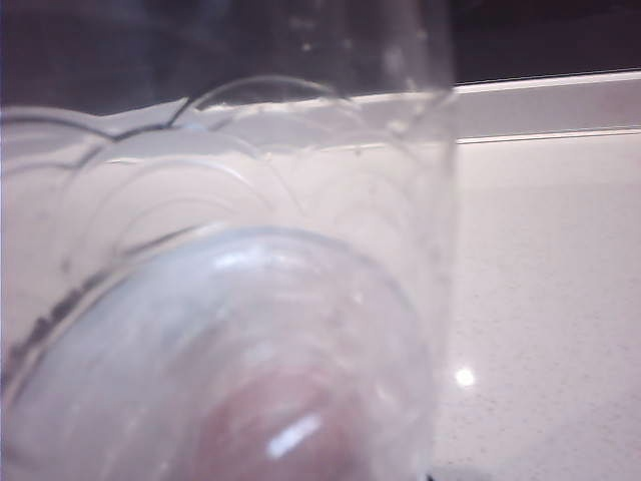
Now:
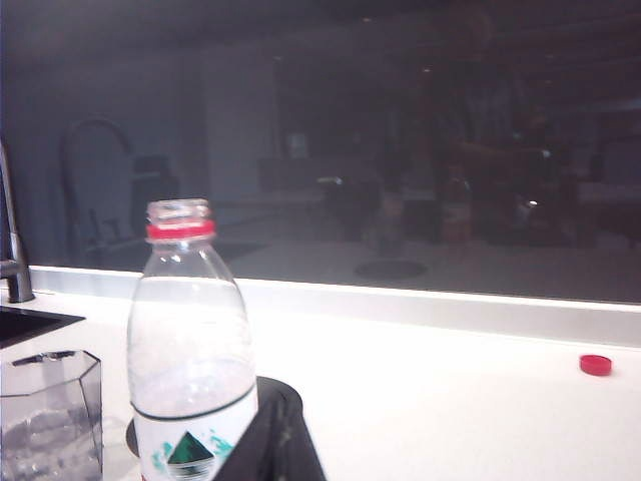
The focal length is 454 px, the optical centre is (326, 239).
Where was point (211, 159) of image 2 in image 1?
out of view
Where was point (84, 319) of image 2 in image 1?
out of view
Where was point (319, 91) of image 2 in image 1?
out of view
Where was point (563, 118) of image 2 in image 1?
out of view
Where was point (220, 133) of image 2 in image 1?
out of view
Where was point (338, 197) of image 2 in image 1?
out of view
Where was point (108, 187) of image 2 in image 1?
out of view
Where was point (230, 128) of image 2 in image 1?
out of view
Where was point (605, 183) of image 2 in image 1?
out of view
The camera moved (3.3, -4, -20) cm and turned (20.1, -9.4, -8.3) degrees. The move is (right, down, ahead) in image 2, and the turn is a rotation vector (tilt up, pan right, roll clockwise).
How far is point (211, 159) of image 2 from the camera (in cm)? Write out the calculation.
Match in image 1: out of view, so can't triangulate
Depth ~ 80.8 cm
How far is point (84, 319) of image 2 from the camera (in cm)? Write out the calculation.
Match in image 1: out of view, so can't triangulate
Depth ~ 79.2 cm
